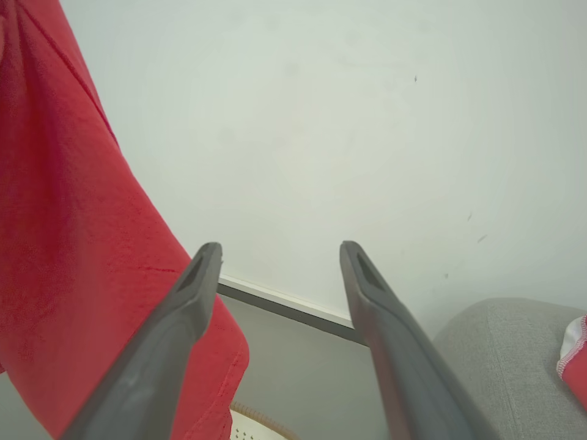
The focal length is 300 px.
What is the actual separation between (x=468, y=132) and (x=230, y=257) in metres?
0.58

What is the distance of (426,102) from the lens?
49.7 cm

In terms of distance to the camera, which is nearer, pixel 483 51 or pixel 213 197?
pixel 483 51

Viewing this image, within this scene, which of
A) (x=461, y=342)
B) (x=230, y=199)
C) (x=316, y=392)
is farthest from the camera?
(x=230, y=199)

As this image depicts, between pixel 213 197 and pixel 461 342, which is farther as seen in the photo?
pixel 213 197

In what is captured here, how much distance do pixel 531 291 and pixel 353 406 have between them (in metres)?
0.41

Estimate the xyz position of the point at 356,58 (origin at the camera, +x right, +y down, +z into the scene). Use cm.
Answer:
(10.4, -27.1, 51.4)

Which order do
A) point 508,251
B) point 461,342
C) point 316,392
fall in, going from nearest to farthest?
point 461,342 → point 508,251 → point 316,392

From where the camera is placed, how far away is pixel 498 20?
427mm

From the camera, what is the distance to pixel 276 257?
718 mm

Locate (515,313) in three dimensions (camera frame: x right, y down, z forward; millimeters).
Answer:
(298, 126, 382)

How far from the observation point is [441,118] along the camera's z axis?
497mm

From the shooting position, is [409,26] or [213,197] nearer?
[409,26]

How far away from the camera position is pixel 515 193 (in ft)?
1.61

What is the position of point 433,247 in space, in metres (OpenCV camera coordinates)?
(0.270, 0.053, 0.571)

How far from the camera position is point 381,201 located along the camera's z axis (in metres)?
0.58

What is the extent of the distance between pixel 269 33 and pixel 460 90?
1.114 feet

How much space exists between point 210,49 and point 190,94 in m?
0.10

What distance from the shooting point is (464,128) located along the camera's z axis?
0.49 meters

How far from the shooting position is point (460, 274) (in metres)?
0.57

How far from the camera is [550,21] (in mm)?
405

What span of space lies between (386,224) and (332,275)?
0.580ft

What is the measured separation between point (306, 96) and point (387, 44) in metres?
0.16
